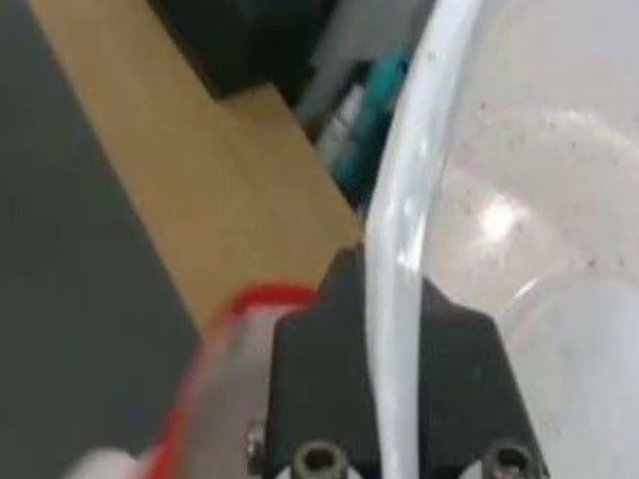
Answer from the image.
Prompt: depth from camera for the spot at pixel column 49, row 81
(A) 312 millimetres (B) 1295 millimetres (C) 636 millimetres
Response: C

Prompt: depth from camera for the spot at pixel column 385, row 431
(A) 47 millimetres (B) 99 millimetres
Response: B

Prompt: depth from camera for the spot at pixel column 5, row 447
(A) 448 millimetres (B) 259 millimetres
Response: A

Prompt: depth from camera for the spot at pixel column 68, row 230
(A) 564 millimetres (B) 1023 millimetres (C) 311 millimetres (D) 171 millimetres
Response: A

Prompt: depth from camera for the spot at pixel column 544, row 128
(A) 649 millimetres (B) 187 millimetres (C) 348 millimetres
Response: B

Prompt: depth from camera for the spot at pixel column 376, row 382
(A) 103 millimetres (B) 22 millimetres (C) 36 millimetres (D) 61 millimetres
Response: A

